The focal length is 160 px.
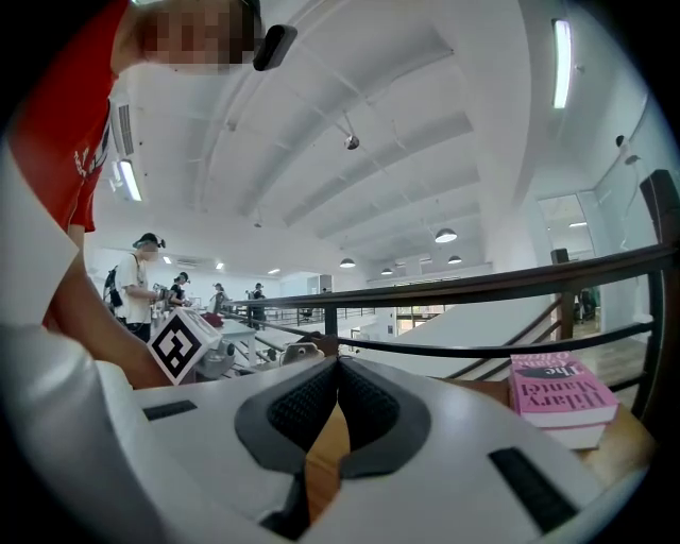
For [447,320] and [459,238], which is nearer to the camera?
[447,320]

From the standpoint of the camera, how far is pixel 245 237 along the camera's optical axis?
13.705ft

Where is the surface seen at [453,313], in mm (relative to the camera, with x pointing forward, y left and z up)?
(1579, -1271, -455)

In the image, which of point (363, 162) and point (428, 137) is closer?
point (428, 137)

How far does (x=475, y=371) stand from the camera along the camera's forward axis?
1294mm

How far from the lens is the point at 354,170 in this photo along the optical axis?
3.16 m

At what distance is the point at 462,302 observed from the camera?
404 millimetres

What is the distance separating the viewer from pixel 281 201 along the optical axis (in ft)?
12.86

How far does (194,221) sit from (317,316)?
4757 mm

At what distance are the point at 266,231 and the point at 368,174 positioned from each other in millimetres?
3325

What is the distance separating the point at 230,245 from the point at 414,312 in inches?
276.96

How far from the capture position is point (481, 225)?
431.1 centimetres

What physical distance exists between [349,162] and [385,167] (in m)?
0.75

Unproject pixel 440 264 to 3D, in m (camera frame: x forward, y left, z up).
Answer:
(5.971, -4.076, 0.405)

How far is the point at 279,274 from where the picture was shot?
5.32m

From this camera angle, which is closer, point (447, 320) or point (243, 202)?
point (447, 320)

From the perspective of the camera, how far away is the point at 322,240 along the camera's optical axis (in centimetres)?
575.1

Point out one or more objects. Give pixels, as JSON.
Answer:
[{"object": "book", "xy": [558, 394]}]
